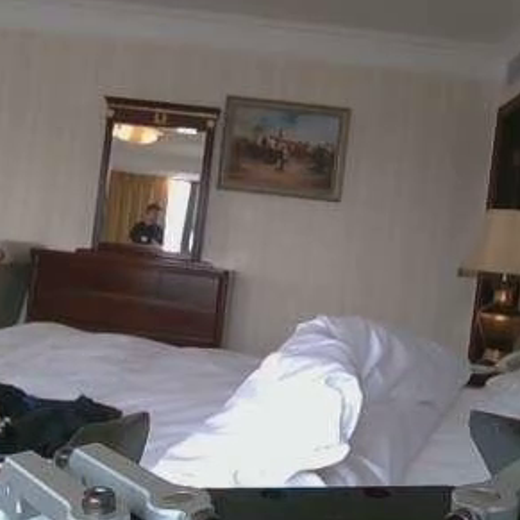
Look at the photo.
- Could a parallel gripper set to 2 feet close around the framed painting? (yes/no)
= no
